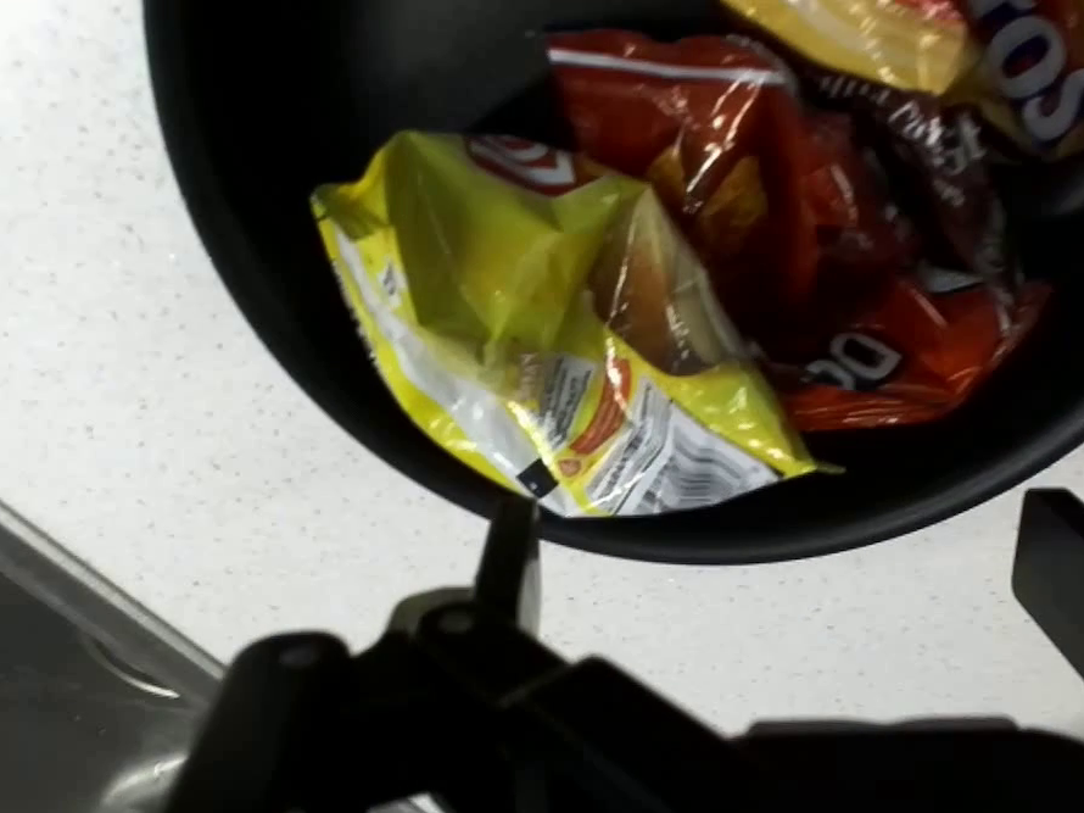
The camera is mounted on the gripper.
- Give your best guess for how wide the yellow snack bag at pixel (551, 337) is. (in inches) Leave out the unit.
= 3.2
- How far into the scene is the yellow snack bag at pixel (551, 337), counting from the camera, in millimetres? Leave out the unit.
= 219
